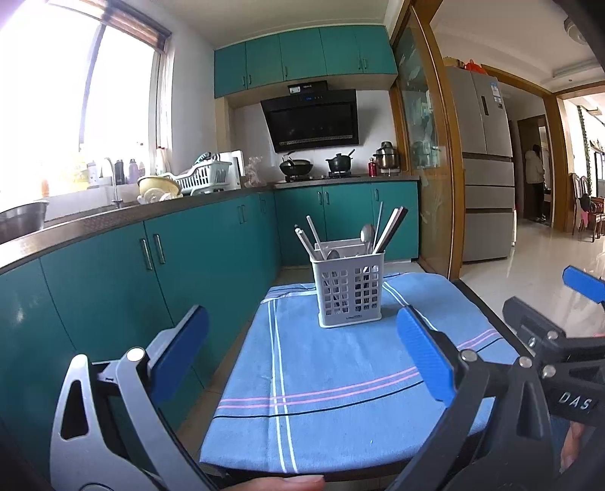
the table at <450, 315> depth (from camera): 42.4 centimeters
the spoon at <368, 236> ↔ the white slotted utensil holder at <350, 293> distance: 13.1 centimeters
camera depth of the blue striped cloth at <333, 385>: 31.0 centimeters
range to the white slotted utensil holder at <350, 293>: 44.8 centimeters
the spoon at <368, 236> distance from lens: 49.3 centimeters
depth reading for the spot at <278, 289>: 66.2 centimeters
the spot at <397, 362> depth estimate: 33.7 centimeters
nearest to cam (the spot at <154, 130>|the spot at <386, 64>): the spot at <154, 130>
